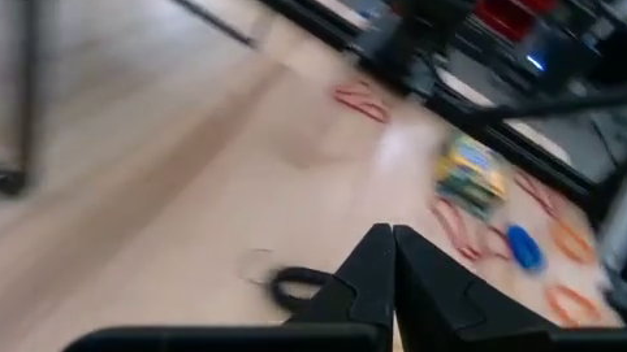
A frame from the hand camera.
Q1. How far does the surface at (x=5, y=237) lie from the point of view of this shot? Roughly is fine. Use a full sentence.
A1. The range from the camera to the surface at (x=5, y=237) is 24 centimeters.

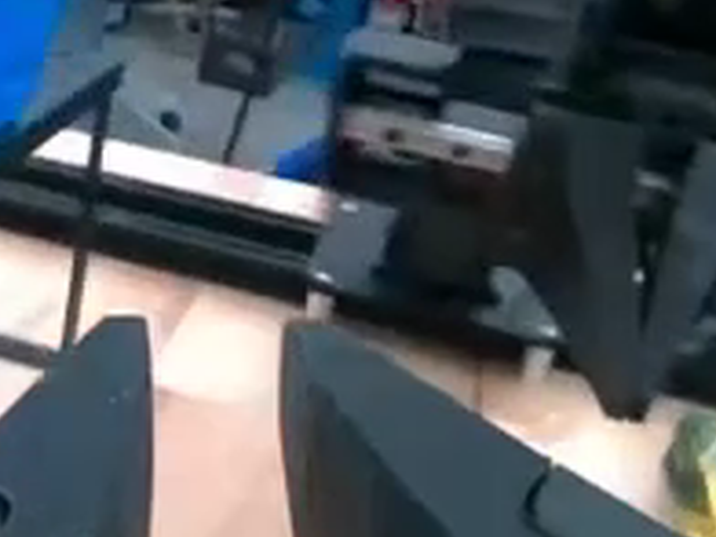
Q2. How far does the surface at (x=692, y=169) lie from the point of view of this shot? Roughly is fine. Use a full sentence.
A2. The range from the camera to the surface at (x=692, y=169) is 33 centimeters.

